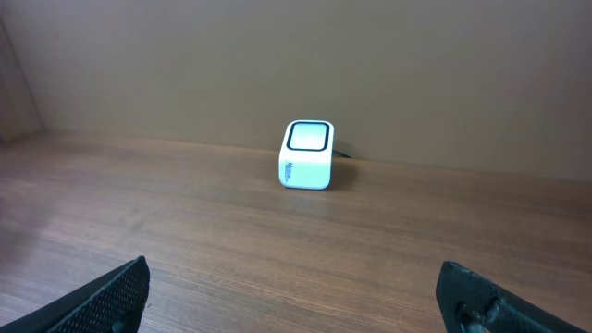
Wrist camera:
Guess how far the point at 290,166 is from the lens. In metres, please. around 0.52 metres
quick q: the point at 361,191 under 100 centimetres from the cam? yep
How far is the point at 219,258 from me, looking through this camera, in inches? around 15 inches
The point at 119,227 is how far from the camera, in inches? around 17 inches
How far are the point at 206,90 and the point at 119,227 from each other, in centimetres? around 36 centimetres
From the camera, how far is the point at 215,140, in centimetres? around 74 centimetres
